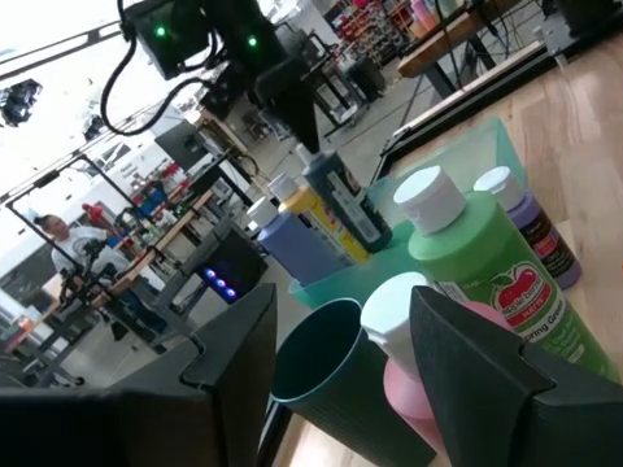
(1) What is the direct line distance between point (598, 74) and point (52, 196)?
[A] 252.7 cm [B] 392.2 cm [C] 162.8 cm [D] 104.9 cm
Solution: B
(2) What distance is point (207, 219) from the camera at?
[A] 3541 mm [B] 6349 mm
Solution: A
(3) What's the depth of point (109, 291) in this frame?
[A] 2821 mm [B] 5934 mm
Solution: A
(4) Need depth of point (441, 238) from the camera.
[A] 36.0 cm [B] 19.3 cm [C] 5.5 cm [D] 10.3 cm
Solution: B
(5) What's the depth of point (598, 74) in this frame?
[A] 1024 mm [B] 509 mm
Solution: B
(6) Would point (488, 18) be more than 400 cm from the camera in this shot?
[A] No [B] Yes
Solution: A
